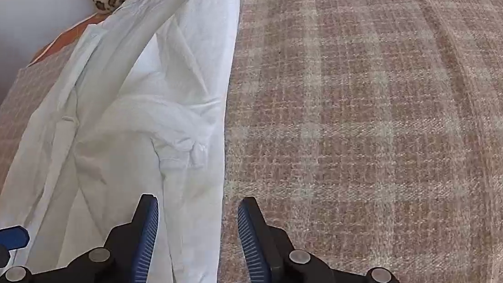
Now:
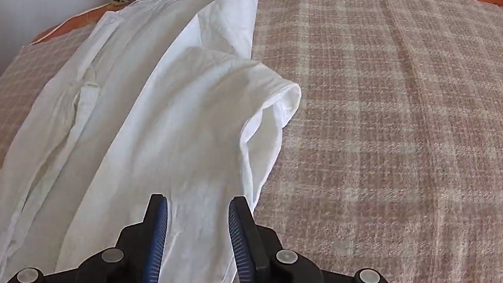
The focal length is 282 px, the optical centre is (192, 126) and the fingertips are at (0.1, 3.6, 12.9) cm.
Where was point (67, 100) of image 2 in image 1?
[49, 134]
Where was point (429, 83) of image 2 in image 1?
[481, 86]
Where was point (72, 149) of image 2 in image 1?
[56, 182]
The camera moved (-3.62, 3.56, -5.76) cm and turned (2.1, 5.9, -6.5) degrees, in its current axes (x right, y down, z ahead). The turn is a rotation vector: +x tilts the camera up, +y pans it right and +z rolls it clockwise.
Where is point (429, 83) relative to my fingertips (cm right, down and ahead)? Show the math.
Same point in image 1: (481, 86)
Lens distortion: too large to triangulate
Depth by eye ≈ 17.9 cm
Right of the camera ≈ 20.7 cm
Down from the camera ≈ -3.8 cm
Offset = (right, down, depth) - fingertips = (20.7, -3.8, 17.9) - (0.1, 3.6, 12.9) = (20.6, -7.4, 5.0) cm
Between the fingers? no
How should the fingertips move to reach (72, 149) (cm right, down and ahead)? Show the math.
Same point in image 1: (56, 182)
Lens distortion: too large to triangulate
Depth by eye ≈ 27.4 cm
Right of the camera ≈ -12.5 cm
Down from the camera ≈ 2.3 cm
Offset = (right, down, depth) - fingertips = (-12.5, 2.3, 27.4) - (0.1, 3.6, 12.9) = (-12.6, -1.3, 14.5) cm
Between the fingers? no
